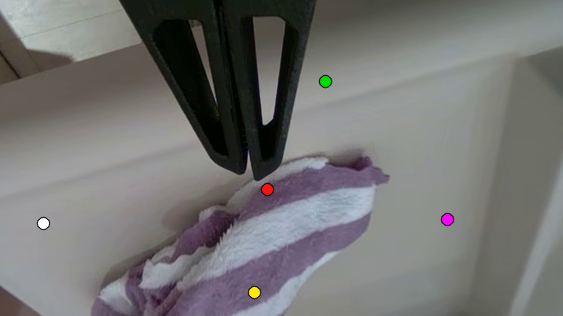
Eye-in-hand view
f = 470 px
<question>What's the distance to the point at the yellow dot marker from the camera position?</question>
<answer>0.295 meters</answer>
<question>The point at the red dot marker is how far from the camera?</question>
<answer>0.301 meters</answer>
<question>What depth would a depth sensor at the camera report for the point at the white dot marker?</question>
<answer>0.309 meters</answer>
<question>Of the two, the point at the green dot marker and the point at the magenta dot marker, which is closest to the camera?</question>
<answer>The point at the green dot marker</answer>
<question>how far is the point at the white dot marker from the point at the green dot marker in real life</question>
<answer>0.208 meters</answer>
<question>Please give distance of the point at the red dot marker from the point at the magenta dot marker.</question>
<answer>0.172 meters</answer>
